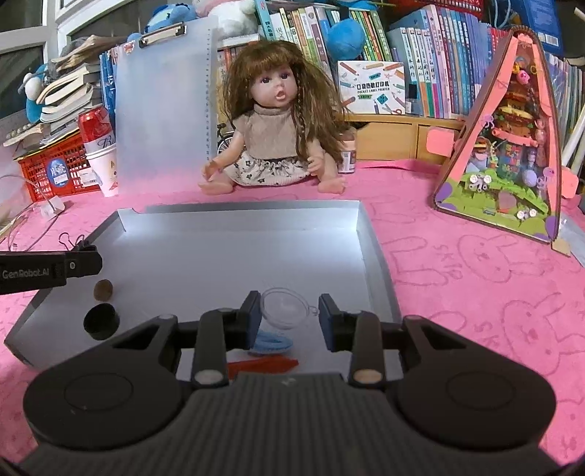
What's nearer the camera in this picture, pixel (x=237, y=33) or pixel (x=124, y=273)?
Pixel (x=124, y=273), I think.
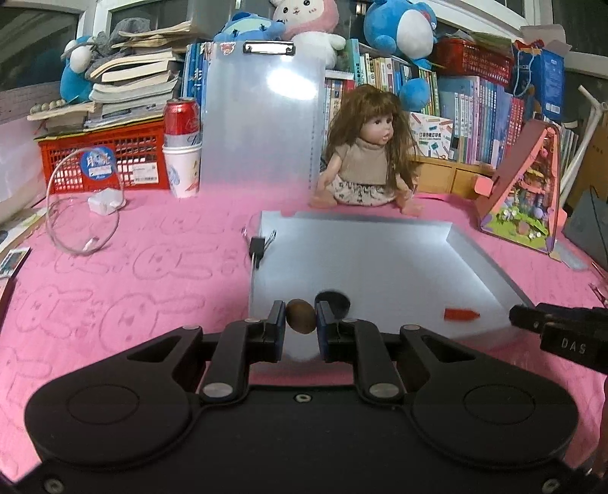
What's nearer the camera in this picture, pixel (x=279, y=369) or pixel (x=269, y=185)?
Pixel (x=279, y=369), I think.
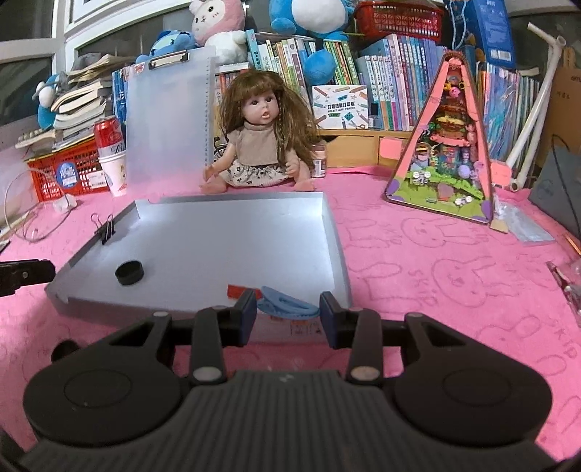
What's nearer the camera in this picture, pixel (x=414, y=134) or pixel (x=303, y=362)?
Pixel (x=303, y=362), I think.
